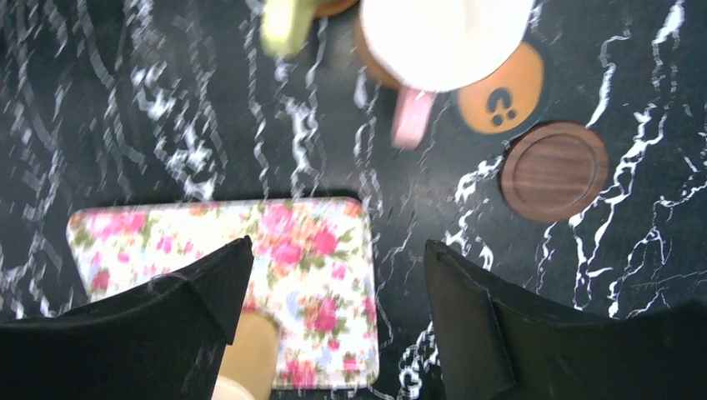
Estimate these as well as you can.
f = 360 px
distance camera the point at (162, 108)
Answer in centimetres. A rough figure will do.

~32 cm

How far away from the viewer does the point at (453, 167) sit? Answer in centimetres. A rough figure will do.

~32 cm

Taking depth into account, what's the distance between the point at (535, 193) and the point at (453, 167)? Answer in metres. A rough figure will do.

~0.08 m

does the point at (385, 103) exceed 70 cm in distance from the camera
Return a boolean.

false

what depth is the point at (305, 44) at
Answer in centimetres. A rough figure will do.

~30 cm

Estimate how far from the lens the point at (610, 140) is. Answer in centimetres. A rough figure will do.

~30 cm

